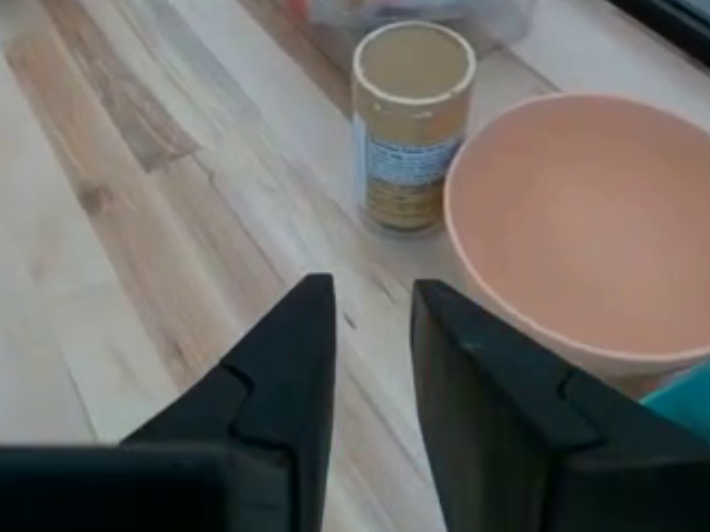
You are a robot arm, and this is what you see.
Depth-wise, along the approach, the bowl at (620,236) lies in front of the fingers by 0.25 metres.
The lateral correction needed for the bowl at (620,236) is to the right.
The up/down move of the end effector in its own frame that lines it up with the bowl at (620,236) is 0.10 metres down.
